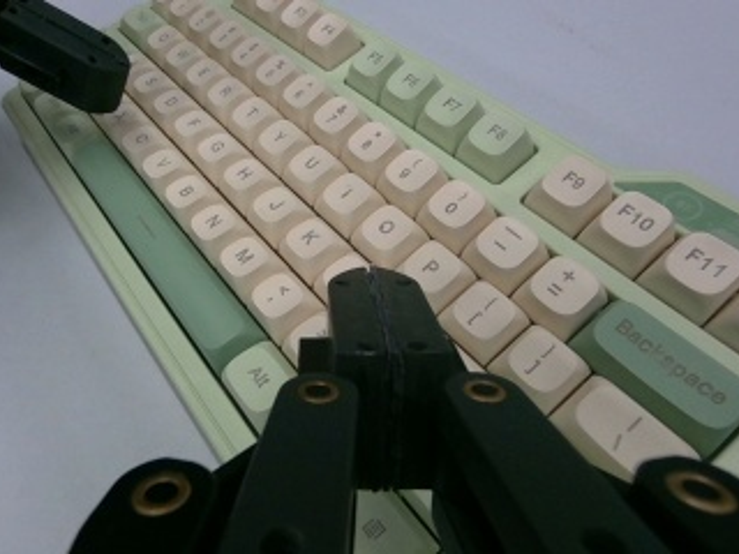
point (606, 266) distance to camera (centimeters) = 13.9
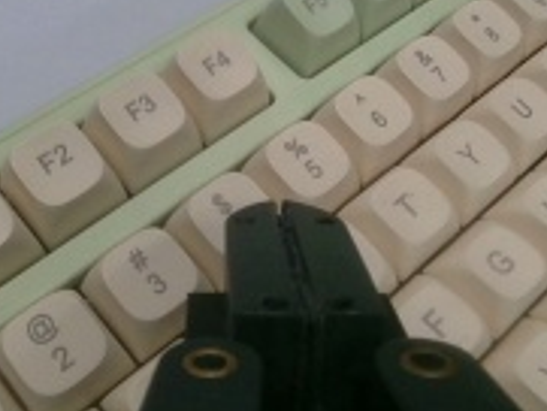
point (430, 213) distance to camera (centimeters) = 13.4
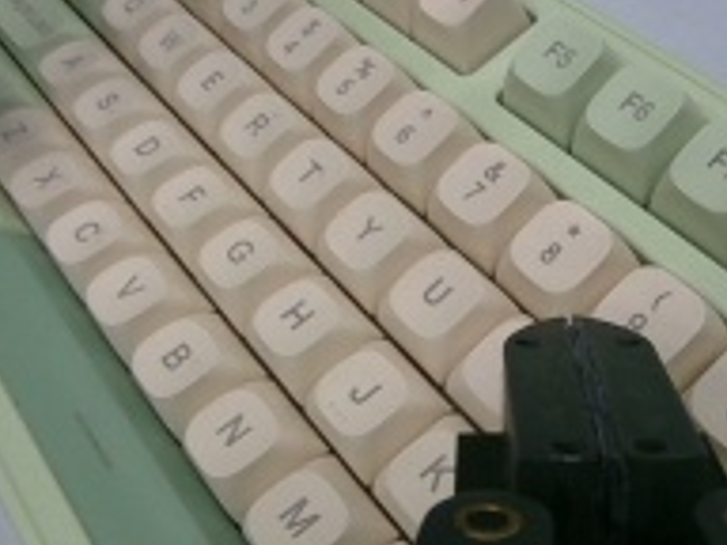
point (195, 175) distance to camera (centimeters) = 16.3
